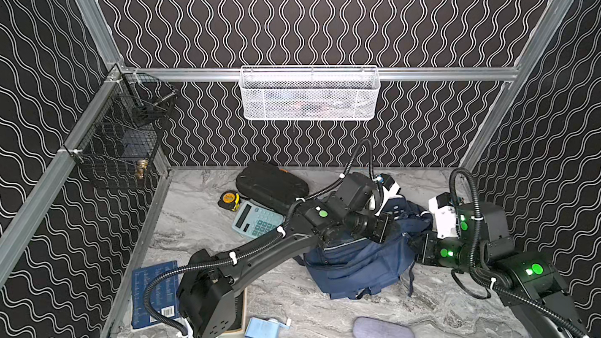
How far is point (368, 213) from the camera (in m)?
0.67
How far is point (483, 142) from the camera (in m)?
1.13
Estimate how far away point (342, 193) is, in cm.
60.7
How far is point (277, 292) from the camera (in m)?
0.92
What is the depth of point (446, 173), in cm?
121.5
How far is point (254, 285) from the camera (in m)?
0.93
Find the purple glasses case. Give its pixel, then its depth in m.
(394, 336), 0.810 m
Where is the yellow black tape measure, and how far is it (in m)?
(231, 200), 1.090 m
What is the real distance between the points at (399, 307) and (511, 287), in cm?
47.3
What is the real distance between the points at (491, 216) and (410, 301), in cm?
49.6
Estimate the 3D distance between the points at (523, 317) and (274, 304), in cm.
60.7
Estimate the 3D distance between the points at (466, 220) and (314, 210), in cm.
25.5
